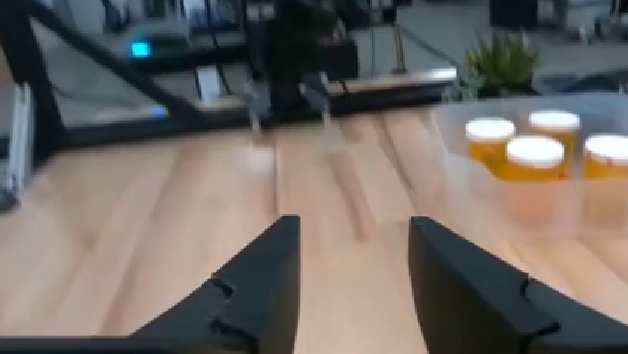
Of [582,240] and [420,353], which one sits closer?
[420,353]

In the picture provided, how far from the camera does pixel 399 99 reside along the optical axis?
0.733m

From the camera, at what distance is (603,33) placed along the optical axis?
4.124 meters

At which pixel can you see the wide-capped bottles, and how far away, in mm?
(538, 156), 391 mm

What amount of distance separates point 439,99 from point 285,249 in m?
0.698

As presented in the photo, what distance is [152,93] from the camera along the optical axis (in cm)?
70.4

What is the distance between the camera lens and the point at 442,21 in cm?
415.0

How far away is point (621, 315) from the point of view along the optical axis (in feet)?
1.053

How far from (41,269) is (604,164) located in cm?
50.3

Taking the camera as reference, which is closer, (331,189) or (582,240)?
(582,240)

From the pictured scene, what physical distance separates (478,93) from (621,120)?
0.605 feet

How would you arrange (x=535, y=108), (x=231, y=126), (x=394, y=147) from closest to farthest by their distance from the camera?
(x=535, y=108) → (x=394, y=147) → (x=231, y=126)

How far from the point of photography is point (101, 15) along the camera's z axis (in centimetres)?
374.5

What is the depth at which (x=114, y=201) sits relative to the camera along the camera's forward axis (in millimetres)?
563

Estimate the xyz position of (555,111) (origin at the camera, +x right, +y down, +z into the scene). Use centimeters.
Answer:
(23.5, -6.4, 46.4)

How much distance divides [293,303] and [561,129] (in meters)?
0.430

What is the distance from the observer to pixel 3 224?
54.3 centimetres

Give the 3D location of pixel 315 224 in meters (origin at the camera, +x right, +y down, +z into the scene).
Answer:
(0.001, 0.045, 0.472)
